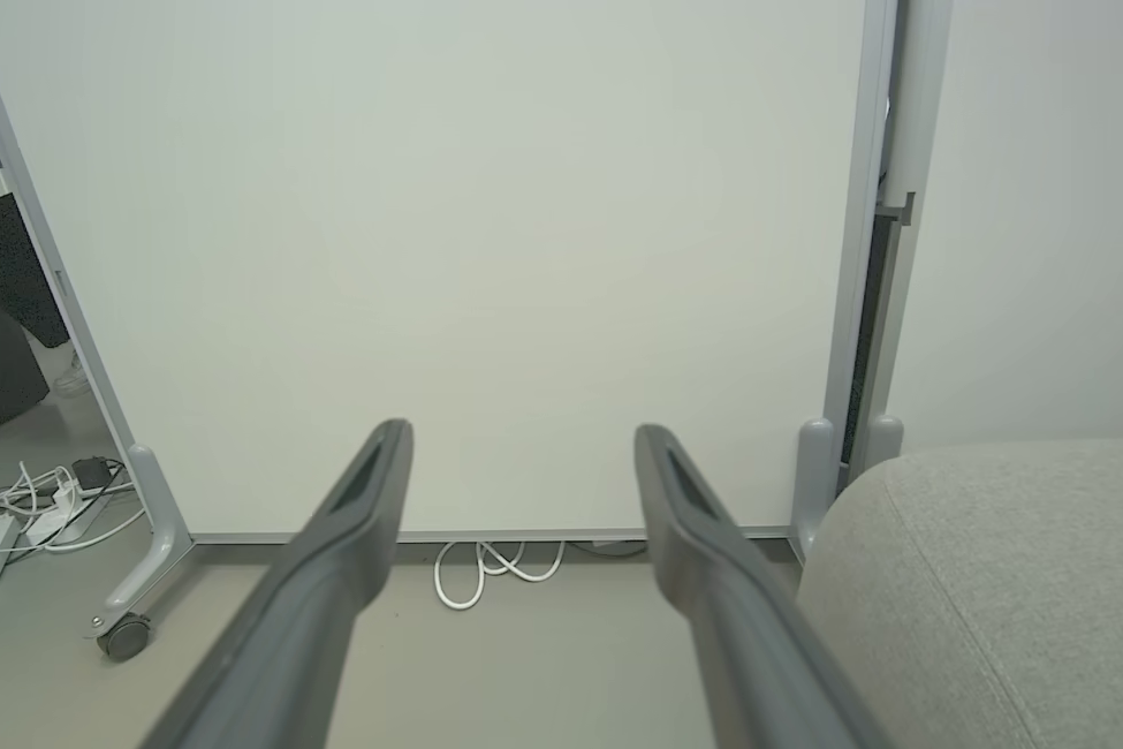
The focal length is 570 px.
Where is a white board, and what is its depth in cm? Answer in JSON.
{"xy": [458, 214], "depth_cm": 64.7}
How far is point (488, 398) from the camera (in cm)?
74.4
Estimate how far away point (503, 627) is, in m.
0.774
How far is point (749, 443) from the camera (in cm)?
73.0
